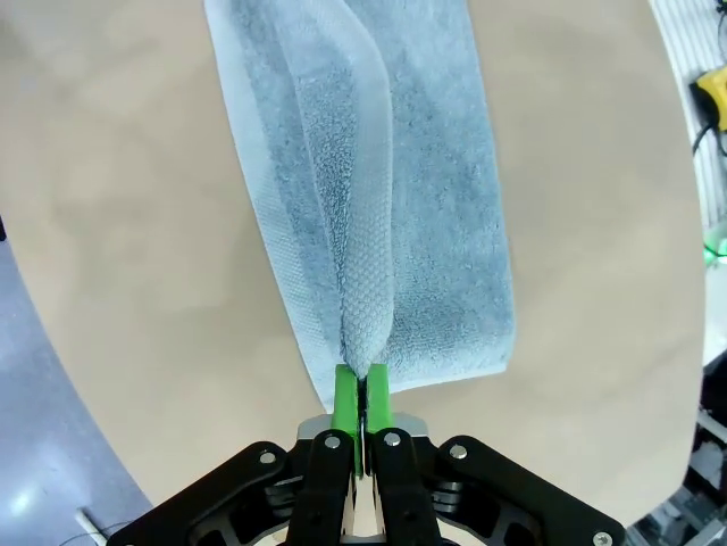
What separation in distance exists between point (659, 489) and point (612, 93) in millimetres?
499

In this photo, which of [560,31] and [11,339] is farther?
[11,339]

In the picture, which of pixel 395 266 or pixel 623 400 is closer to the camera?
pixel 395 266

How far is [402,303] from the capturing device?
28.8 cm

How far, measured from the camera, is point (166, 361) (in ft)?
0.92

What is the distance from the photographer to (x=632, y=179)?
0.952 ft

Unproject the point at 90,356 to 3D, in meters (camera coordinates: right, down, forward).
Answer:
(-0.213, 0.059, 0.273)

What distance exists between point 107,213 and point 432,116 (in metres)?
0.24

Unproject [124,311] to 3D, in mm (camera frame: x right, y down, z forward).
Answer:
(-173, 22, 268)

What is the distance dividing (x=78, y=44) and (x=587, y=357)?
19.20 inches

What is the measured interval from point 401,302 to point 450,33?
0.638 ft

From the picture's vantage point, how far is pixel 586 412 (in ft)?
1.11

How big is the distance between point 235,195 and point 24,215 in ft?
0.59

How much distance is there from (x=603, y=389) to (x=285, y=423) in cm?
29.2

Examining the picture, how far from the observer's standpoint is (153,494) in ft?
1.01

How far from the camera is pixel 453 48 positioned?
0.823 ft

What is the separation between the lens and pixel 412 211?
275 mm

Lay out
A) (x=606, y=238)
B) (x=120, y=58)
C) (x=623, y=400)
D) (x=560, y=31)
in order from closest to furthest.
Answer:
(x=120, y=58), (x=560, y=31), (x=606, y=238), (x=623, y=400)

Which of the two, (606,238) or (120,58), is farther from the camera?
(606,238)

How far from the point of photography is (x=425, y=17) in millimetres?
243

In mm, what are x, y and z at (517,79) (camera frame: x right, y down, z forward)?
(115, -147, 261)

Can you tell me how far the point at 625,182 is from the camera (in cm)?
29.0

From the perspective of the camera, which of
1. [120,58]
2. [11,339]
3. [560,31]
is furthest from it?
[11,339]
